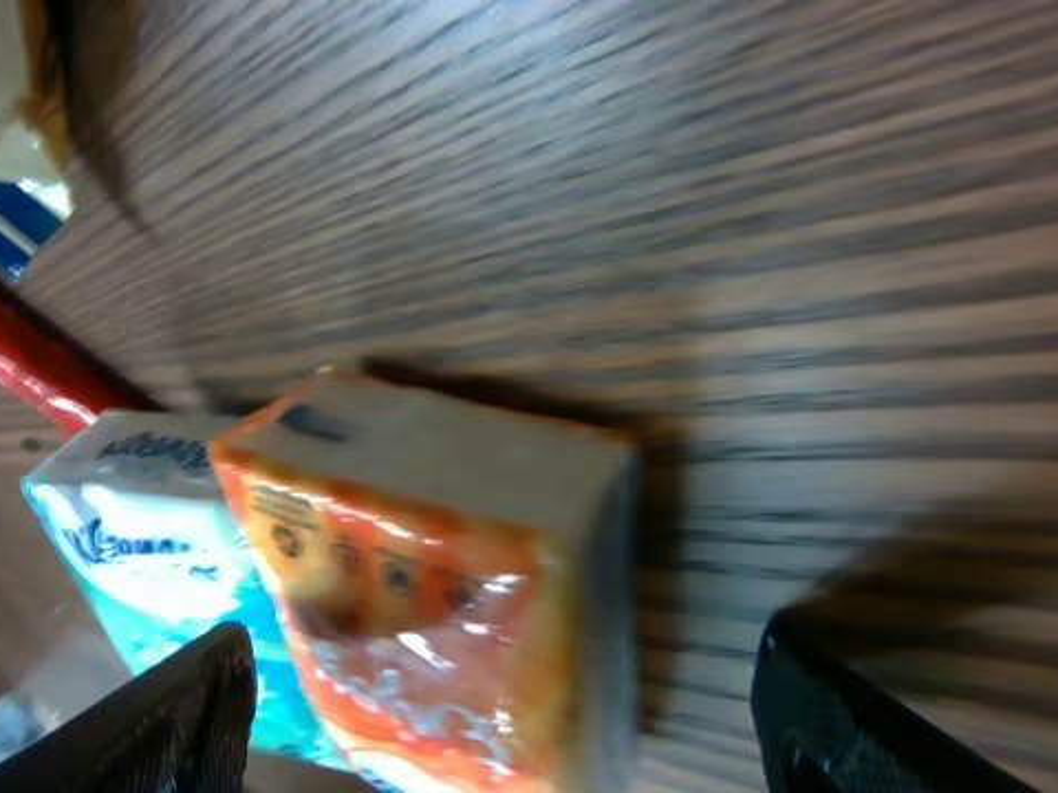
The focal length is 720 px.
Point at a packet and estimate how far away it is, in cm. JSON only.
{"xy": [433, 507], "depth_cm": 7.7}
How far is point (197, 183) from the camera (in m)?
0.11
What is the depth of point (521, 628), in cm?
7.6
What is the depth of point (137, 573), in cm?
11.9
